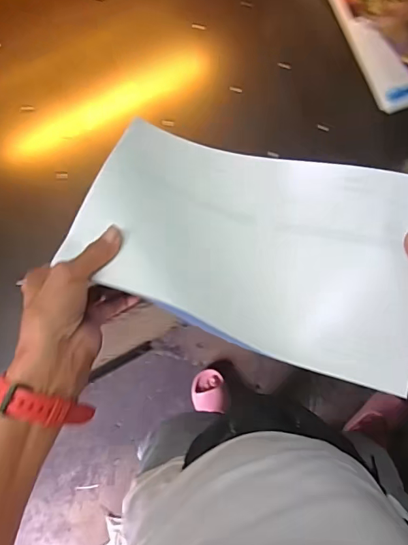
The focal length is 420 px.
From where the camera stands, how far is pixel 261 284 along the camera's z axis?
431 millimetres

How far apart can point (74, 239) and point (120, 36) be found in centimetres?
50.0

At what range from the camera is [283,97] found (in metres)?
0.65

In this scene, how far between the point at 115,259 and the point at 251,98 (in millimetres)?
385

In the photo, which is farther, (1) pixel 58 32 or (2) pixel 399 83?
(1) pixel 58 32

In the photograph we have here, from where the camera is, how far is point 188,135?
664mm

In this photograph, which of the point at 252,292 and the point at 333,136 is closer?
the point at 252,292

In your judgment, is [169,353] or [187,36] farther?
[169,353]

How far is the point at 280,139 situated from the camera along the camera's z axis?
2.136 ft

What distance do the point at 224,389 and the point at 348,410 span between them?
434 millimetres

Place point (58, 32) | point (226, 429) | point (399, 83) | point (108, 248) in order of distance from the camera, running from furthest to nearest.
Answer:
point (58, 32) → point (399, 83) → point (226, 429) → point (108, 248)

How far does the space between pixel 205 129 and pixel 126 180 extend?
0.920 feet

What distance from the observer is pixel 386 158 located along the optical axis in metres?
0.63

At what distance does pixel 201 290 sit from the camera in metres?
0.42

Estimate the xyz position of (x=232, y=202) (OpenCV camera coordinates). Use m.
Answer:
(0.031, -0.072, 0.440)

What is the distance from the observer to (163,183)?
43.0 cm

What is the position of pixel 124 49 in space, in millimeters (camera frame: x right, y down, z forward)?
(-130, -372, 749)

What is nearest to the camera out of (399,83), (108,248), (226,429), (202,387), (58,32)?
(108,248)

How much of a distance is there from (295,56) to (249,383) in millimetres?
1071

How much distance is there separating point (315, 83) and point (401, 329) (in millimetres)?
423

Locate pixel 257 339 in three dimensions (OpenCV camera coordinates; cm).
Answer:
(5.4, 6.7, 41.6)

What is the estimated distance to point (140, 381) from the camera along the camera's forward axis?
4.814 ft

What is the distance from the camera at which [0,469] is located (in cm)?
32.9
